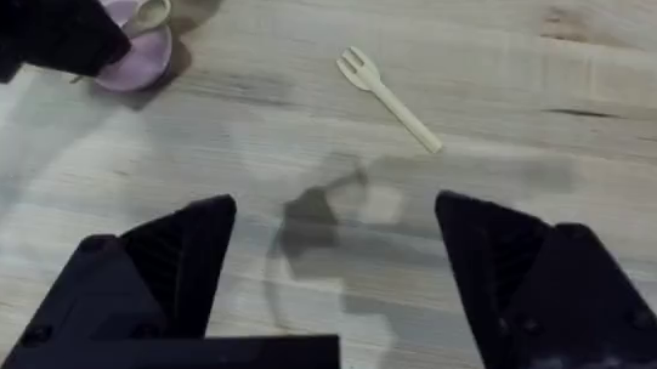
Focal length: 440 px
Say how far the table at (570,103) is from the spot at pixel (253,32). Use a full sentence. The distance of the table at (570,103) from the spot at pixel (253,32) is about 0.270 m.
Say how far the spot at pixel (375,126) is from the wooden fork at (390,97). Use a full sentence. The distance of the spot at pixel (375,126) from the wooden fork at (390,97) is about 0.027 m.
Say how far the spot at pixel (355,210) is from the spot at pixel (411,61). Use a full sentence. The distance of the spot at pixel (355,210) from the spot at pixel (411,61) is about 0.133 m.
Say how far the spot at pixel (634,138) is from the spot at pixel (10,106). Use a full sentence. The distance of the spot at pixel (634,138) from the spot at pixel (10,106) is about 0.528 m.
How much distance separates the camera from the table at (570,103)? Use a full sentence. The z-distance from the camera to the table at (570,103) is 0.361 m.
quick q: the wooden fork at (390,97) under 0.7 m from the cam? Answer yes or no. Yes
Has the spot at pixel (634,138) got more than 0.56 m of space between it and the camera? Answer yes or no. No
